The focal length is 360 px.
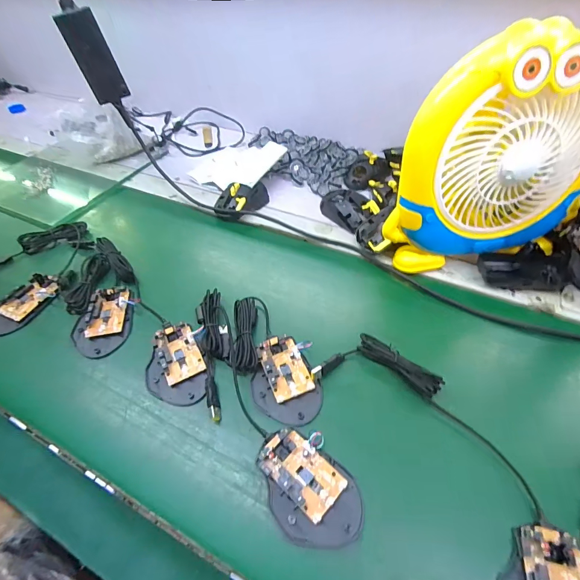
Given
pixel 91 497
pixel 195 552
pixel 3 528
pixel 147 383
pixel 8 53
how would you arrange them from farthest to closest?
pixel 8 53 > pixel 3 528 > pixel 147 383 > pixel 91 497 > pixel 195 552

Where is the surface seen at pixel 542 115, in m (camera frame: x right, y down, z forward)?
(0.268, -0.185, 0.372)

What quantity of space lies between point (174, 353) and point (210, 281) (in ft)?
0.433

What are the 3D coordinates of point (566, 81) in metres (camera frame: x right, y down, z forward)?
(0.274, -0.206, 0.347)

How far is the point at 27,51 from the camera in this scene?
1.102m

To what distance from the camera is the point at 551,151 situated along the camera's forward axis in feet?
1.294

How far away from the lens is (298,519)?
1.010ft

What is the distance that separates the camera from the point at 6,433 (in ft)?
1.209

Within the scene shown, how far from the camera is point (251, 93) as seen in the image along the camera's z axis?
86.4 cm

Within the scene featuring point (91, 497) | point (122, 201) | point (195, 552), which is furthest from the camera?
point (122, 201)

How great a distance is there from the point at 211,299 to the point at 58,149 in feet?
1.947

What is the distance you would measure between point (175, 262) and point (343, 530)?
0.412 m

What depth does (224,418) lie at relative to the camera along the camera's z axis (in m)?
0.377

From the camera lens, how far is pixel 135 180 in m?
0.715

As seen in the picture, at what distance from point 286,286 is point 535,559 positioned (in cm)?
37.7

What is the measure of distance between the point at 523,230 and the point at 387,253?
0.576ft

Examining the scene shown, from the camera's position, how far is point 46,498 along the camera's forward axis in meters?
0.337

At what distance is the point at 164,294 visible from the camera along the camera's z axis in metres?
0.503

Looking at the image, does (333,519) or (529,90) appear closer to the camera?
(333,519)

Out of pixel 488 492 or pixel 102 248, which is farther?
pixel 102 248

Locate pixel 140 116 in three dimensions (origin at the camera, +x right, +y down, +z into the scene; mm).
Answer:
(-371, -433, 897)

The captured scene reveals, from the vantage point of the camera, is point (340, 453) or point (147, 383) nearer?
point (340, 453)

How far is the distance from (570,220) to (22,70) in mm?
1465
